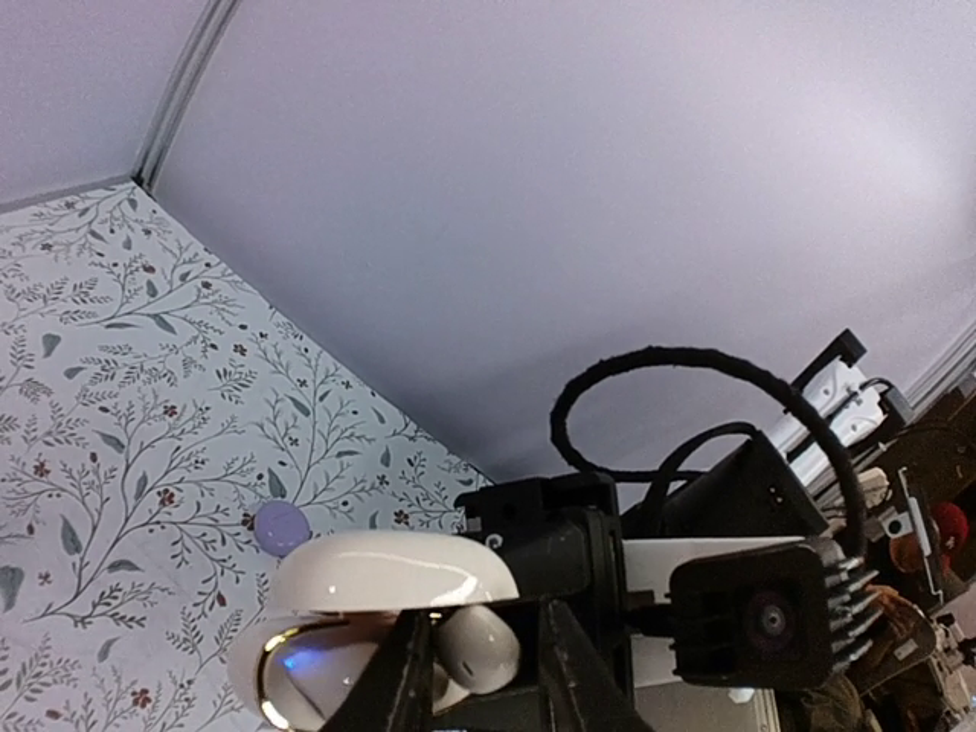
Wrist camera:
What distance separates the pale earbud located at (479, 651) from the camera?
[A] 5 cm
[B] 9 cm
Answer: B
